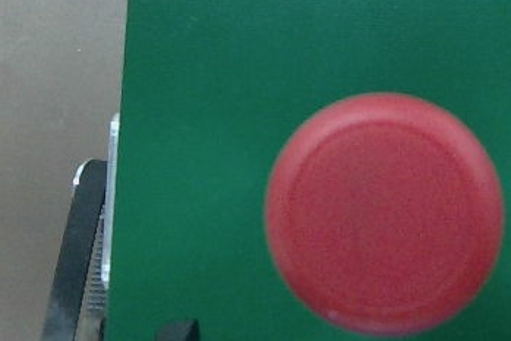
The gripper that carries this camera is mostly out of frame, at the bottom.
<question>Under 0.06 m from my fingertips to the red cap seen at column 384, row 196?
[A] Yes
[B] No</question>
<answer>A</answer>
